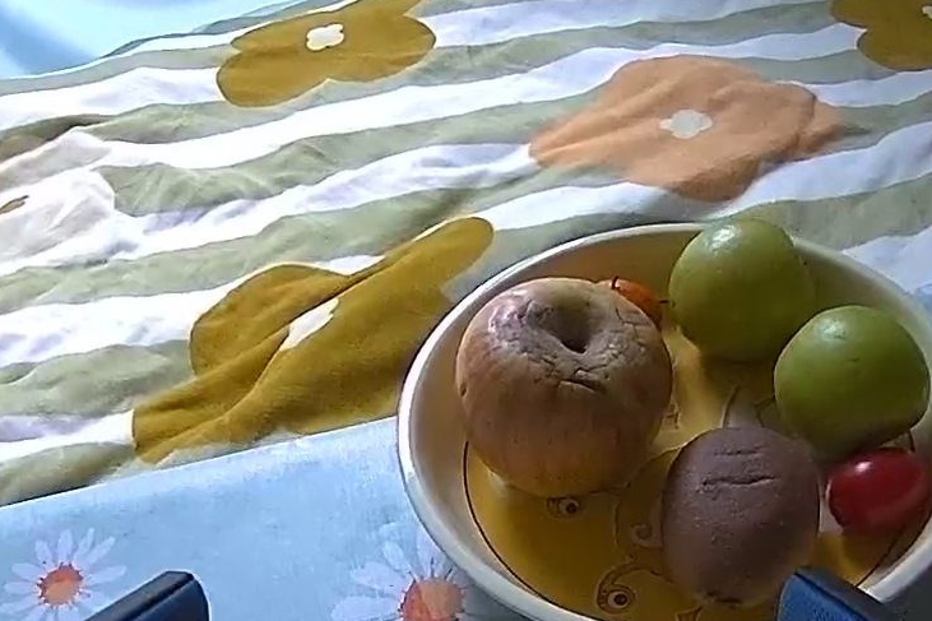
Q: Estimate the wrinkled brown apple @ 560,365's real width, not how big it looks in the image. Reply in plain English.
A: The breadth of the wrinkled brown apple @ 560,365 is about 0.067 m.
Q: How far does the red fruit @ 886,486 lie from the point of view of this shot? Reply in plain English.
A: The distance from the camera to the red fruit @ 886,486 comes out to 0.279 m.
